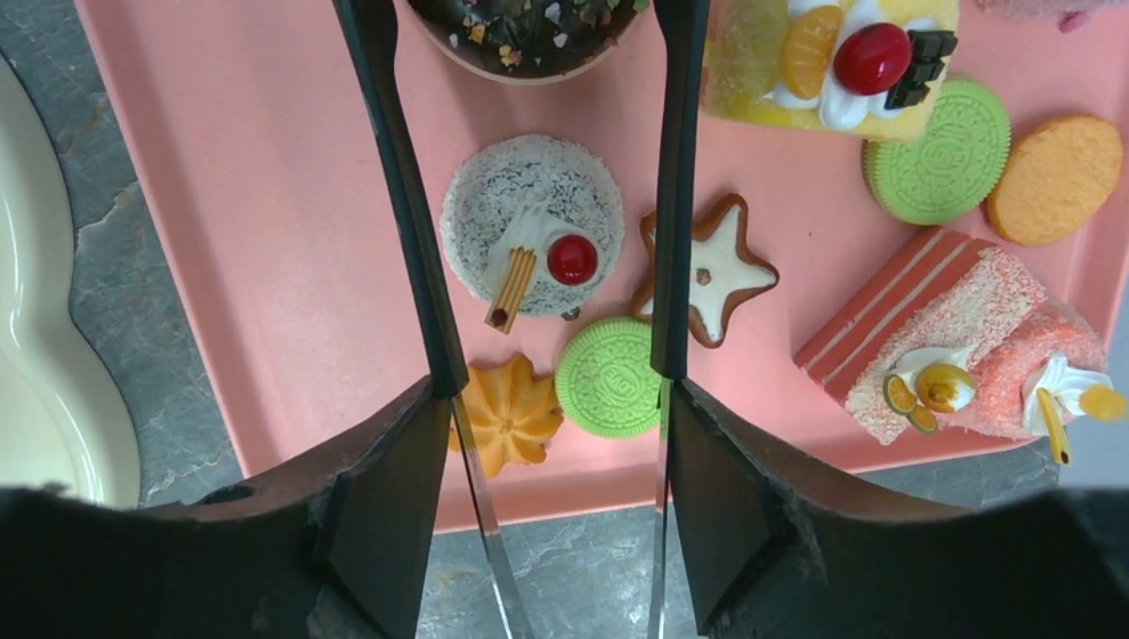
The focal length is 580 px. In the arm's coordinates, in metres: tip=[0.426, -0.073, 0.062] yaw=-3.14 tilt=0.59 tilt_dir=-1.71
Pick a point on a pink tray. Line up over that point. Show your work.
Pink tray: pixel (241, 200)
Going straight down, the gripper lands at: (543, 328)
Gap right in the image ≈ -0.092 m
Gap up in the image ≈ 0.043 m
Image right, in the arm's axes = (cos(yaw), sin(yaw)) = (cos(-3.14), sin(-3.14)) = (-1.000, -0.002)
Image up, in the arm's axes = (-sin(yaw), cos(yaw)) = (0.002, -1.000)
Move = gap right × image right + gap up × image up = -0.092 × (-1.000, -0.002) + 0.043 × (0.002, -1.000) = (0.092, -0.043) m
Goal = tip + move = (0.426, -0.073) + (0.092, -0.043) = (0.518, -0.116) m
Length of the move = √(0.092² + (-0.043)²) = 0.102 m
Lined up before moving (within 0.02 m)? 0.102 ≥ 0.02, so no
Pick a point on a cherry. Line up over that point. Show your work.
Cherry: pixel (573, 260)
Going straight down, the gripper lands at: (543, 328)
Gap right in the image ≈ 0.005 m
Gap up in the image ≈ 0.031 m
Image right, in the arm's axes = (cos(yaw), sin(yaw)) = (cos(-3.14), sin(-3.14)) = (-1.000, -0.002)
Image up, in the arm's axes = (-sin(yaw), cos(yaw)) = (0.002, -1.000)
Move = gap right × image right + gap up × image up = 0.005 × (-1.000, -0.002) + 0.031 × (0.002, -1.000) = (-0.005, -0.031) m
Goal = tip + move = (0.426, -0.073) + (-0.005, -0.031) = (0.421, -0.104) m
Length of the move = √((-0.005)² + (-0.031)²) = 0.031 m
Lined up before moving (within 0.02 m)? 0.031 ≥ 0.02, so no
